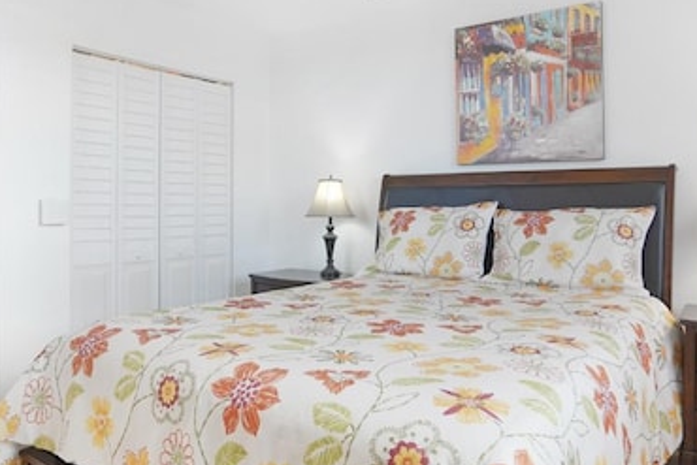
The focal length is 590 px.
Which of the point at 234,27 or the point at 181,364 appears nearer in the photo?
the point at 181,364

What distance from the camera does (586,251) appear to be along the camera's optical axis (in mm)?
2700

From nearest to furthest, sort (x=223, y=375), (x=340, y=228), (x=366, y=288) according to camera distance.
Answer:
1. (x=223, y=375)
2. (x=366, y=288)
3. (x=340, y=228)

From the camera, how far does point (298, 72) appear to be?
4306 millimetres

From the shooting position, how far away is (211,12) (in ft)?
12.7

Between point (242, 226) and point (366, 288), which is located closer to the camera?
point (366, 288)

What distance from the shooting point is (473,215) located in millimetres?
3106

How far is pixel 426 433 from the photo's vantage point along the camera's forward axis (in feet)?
3.56

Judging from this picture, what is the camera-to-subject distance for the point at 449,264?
302 centimetres

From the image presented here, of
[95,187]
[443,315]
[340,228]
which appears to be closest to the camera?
[443,315]

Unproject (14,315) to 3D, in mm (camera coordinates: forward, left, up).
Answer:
(2955, 1699, -418)

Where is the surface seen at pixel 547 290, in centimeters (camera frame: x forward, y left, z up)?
(262, -87, -25)

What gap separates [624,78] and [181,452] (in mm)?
2755

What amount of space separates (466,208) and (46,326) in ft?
7.62

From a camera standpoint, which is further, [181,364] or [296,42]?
[296,42]

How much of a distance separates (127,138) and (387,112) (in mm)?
1647

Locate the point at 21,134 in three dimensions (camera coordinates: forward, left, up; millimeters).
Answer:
(2950, 1677, 504)

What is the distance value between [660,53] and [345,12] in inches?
75.8

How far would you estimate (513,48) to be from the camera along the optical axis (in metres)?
3.30

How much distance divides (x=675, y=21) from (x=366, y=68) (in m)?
1.82

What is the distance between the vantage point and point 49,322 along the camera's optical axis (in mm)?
3115

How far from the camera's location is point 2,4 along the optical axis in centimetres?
282

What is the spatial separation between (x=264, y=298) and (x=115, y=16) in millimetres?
2072
